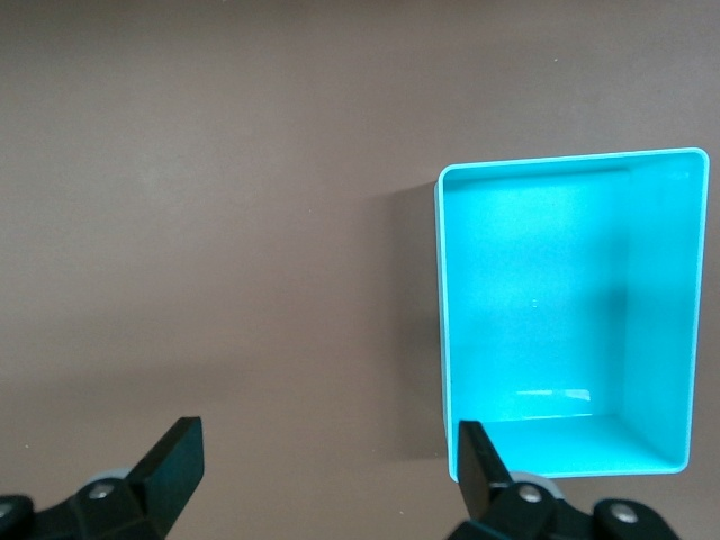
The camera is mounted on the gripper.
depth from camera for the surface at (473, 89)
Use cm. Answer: 47.4
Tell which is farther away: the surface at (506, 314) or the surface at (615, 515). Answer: surface at (506, 314)
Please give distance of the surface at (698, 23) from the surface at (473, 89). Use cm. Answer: 24.2
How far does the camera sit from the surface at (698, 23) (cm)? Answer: 45.7
